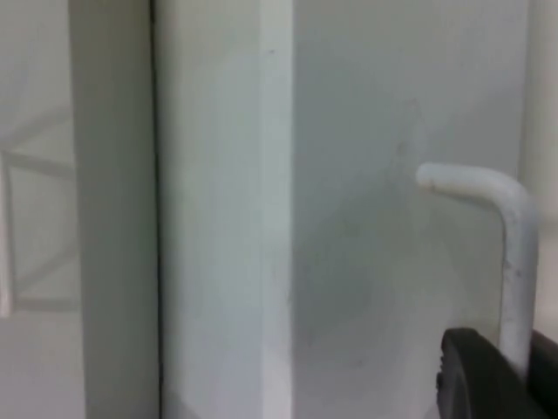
Question: Tell me: pixel x=365, y=90 or pixel x=30, y=333, which is nearer the camera?
Answer: pixel x=365, y=90

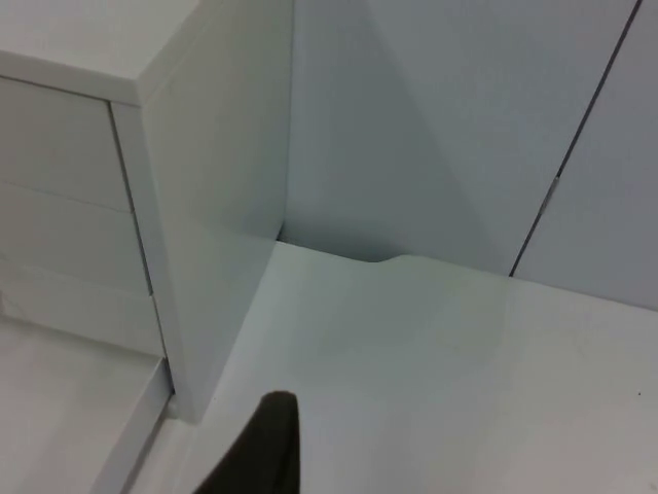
Question: Tell me: pixel x=37, y=320 or the grey partition at x=442, y=113, which is nearer the camera?
Answer: pixel x=37, y=320

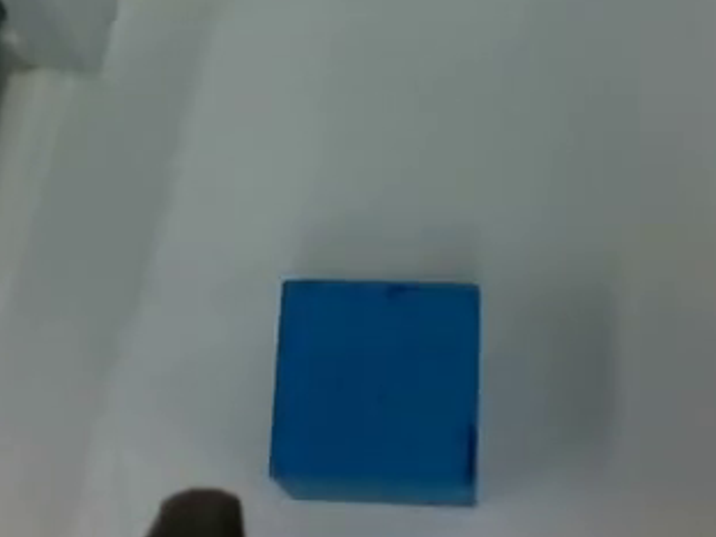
Question: Tell me: pixel x=199, y=243 or pixel x=291, y=353, which is nearer the camera?
Answer: pixel x=291, y=353

